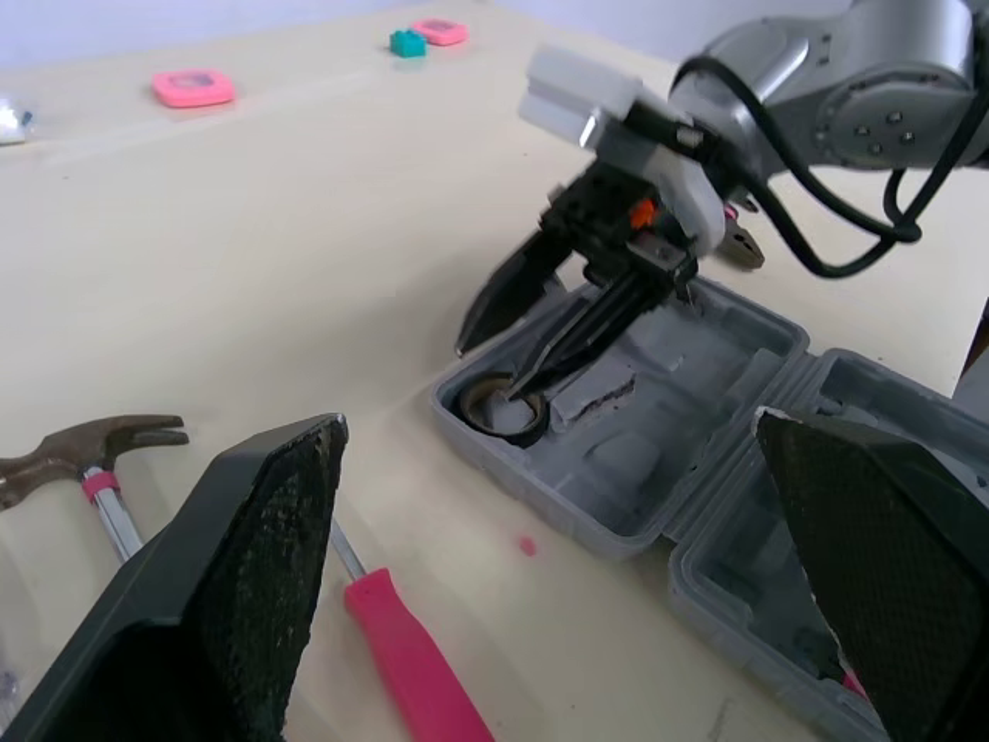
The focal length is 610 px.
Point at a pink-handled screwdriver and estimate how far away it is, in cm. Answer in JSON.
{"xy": [435, 704], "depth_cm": 19.5}
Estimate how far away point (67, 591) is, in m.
0.21
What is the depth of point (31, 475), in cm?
24.0
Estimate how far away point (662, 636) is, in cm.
22.7
